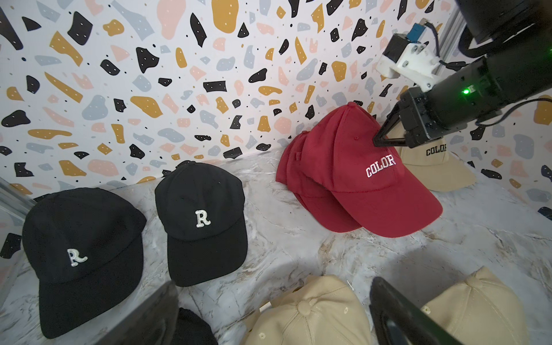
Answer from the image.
Need depth of the black cap located at column 83, row 226 from the camera. In mm, please.
=> 346
how do i move the hand so it points straight at the corner tan cap located at column 319, row 314, left/right and up/down
In mm, please.
=> right 58; down 158
left shift needed to align gripper with the red cap located at column 361, row 171? (yes/no)
=> no
